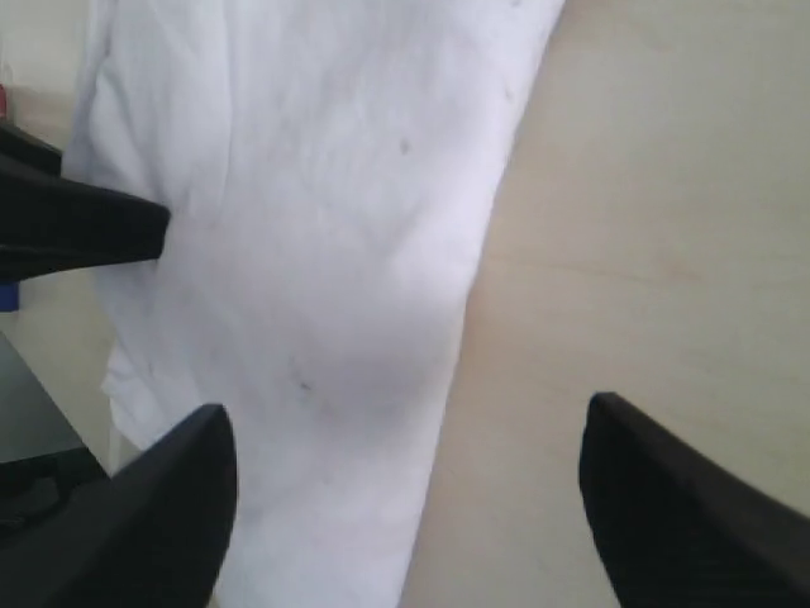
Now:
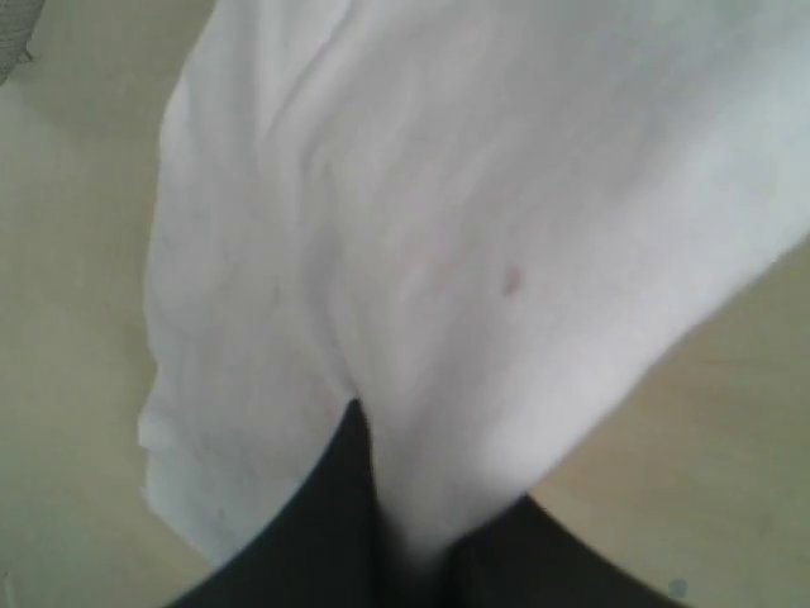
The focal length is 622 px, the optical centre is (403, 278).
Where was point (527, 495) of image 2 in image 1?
on the gripper
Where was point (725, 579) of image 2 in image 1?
out of view
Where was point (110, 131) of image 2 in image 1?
out of view
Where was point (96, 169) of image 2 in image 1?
out of view
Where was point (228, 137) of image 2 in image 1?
out of view
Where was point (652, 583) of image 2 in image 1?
on the gripper
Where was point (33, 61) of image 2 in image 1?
out of view
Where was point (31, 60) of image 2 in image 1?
out of view
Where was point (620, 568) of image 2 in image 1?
on the gripper
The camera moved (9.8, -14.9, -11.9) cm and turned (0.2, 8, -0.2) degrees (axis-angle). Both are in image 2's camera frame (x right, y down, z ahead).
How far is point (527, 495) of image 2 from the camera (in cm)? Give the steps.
In image 1: it moves with the camera, so can't triangulate
Depth by eye ≈ 8.3 cm
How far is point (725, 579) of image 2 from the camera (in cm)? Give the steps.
In image 1: out of view, so can't triangulate
Depth by eye ≈ 16.6 cm
